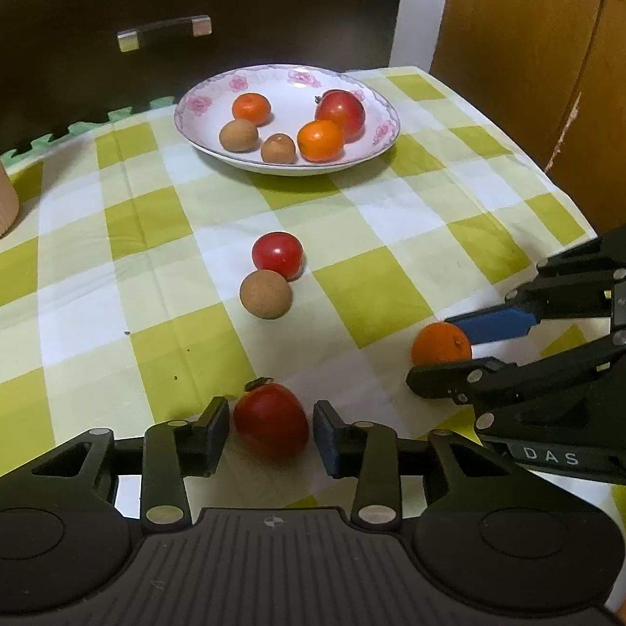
Sorting items by how far they are from the camera, closest first, does the red fruit @ <339, 105> come after the red tomato @ <269, 418>?
[A] no [B] yes

[B]

If the photo were a map with north at the top, would the red fruit @ <339, 105> be north of the red tomato @ <269, 418>?
[A] no [B] yes

[B]

